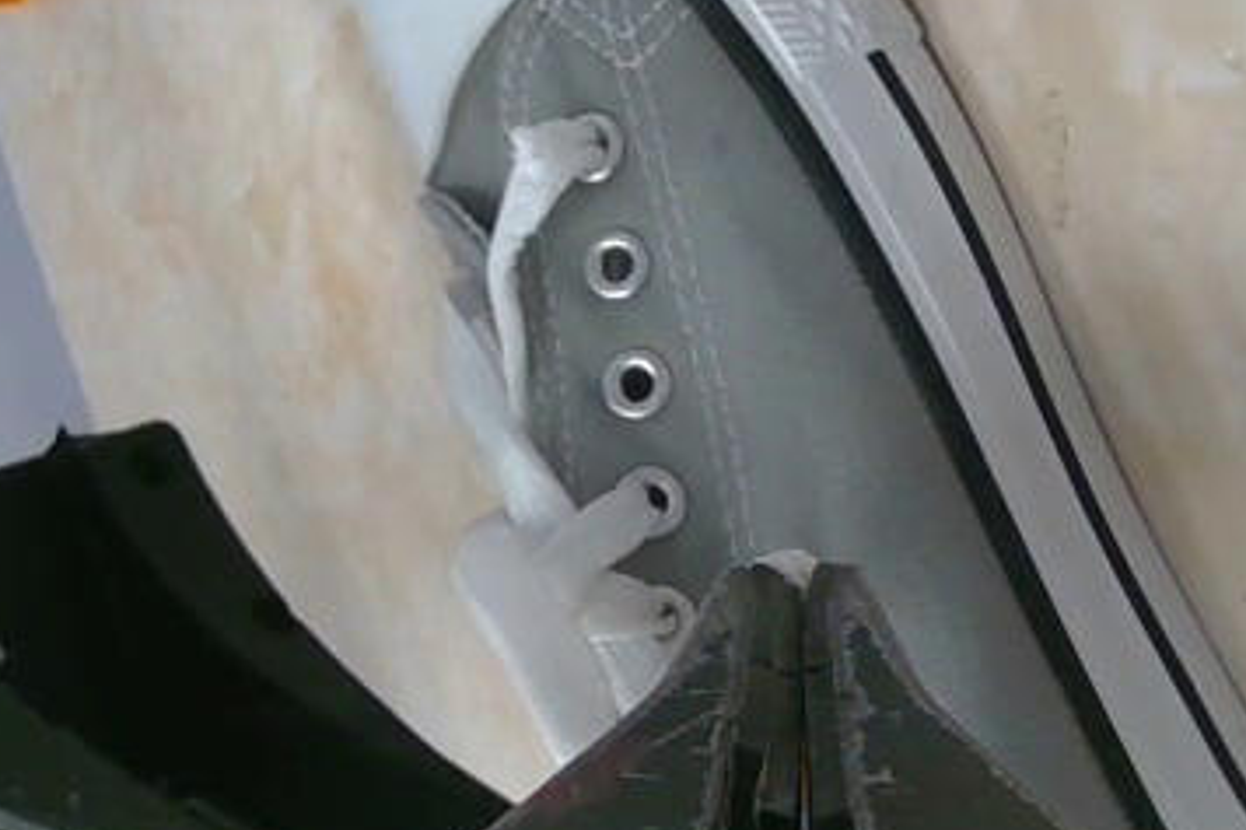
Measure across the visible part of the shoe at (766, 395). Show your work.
Physical size ~ 8.8 cm
Endpoints: (463, 544), (1032, 266)
Size in the image = sqrt((1032 - 463)**2 + (544 - 266)**2) = 633 px
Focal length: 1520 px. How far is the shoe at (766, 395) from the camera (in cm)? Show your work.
Depth = focal length * physical size / size in the image = 1520 * 8.8 / 633 = 21.1 cm
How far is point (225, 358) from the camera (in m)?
0.514
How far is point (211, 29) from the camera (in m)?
0.431
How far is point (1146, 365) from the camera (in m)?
0.199
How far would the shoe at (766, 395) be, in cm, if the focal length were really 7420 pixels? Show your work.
Depth = focal length * physical size / size in the image = 7420 * 8.8 / 633 = 103.2 cm
